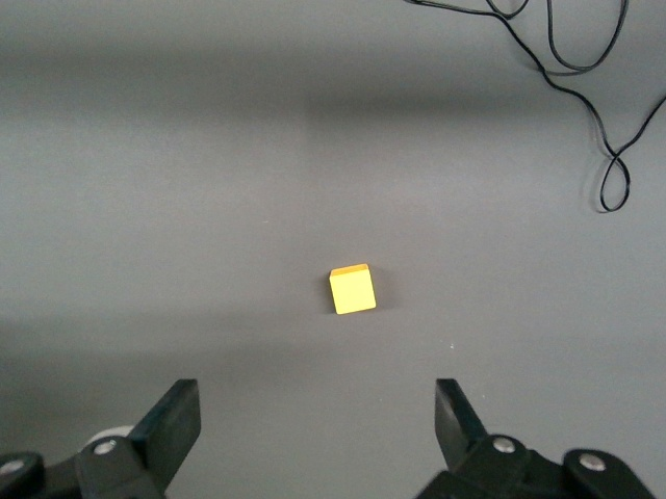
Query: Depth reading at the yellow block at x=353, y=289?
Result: 0.508 m
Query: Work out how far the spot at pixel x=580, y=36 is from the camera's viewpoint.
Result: 0.514 m
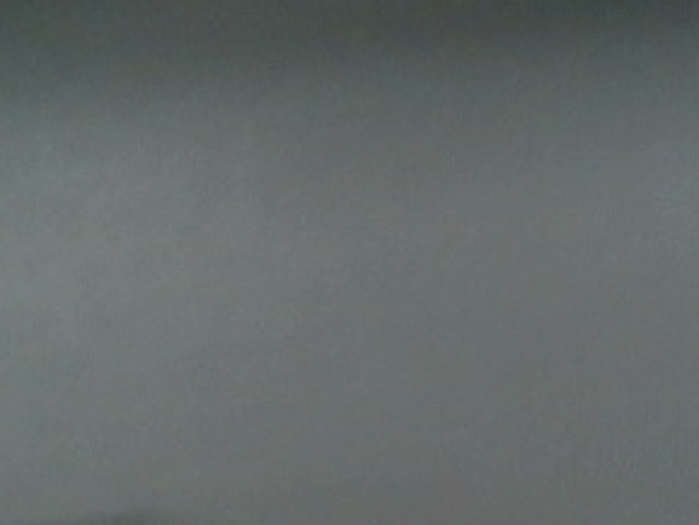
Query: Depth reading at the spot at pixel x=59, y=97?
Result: 0.572 m
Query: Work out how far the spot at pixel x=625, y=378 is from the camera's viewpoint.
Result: 0.519 m
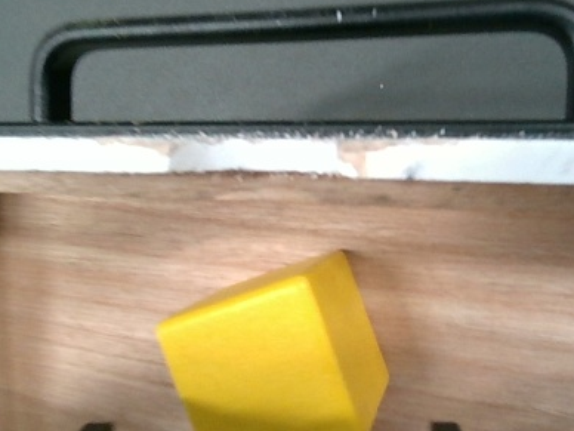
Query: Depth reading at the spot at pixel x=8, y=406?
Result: 0.244 m
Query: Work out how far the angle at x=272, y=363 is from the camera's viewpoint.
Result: 0.151 m
